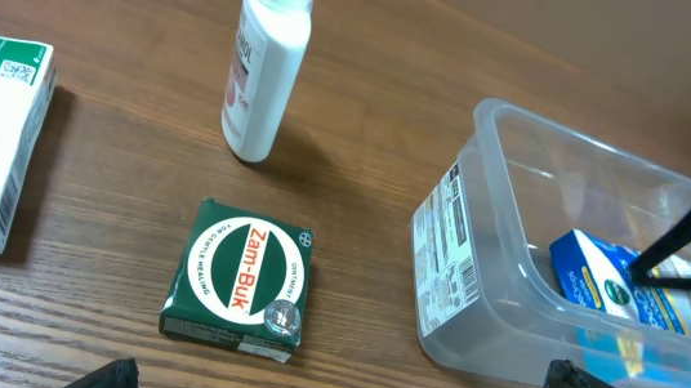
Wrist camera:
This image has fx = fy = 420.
(1) Which horizontal direction in the image must a gripper holding the small white bottle seen at column 255, row 98 go to deliver it to the printed label seen at column 444, row 264, right or left?
Solution: right
(2) Would the small white bottle seen at column 255, row 98 have a smaller row number than the printed label seen at column 444, row 264 in an image array where row 0 is the top?
Solution: yes
(3) Which edge of the photo, right or left, is the green Zam-Buk box seen at column 235, row 303 nearer to?
Solution: left
(4) To close the horizontal gap between the printed label seen at column 444, row 264 and the gripper by moving only the printed label seen at column 444, row 264, should it be shifted left or right?
Solution: left
